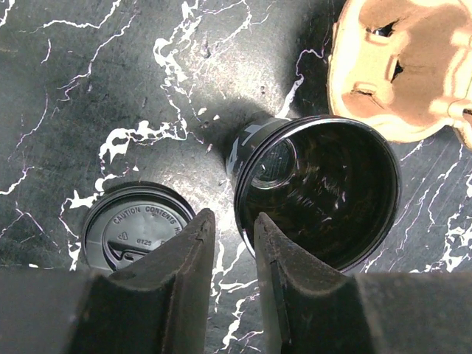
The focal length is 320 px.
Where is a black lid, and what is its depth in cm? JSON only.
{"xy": [141, 214], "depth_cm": 23.4}
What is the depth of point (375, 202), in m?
0.180
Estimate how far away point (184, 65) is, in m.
0.223
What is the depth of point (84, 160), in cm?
22.7
